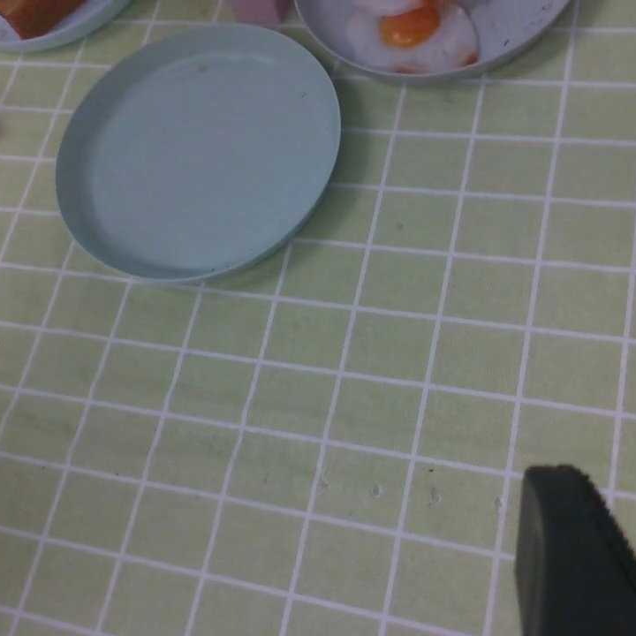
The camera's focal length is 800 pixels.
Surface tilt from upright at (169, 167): 90 deg
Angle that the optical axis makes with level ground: 63 deg
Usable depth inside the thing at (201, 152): 0.015 meters
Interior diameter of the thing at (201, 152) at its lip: 0.173 meters
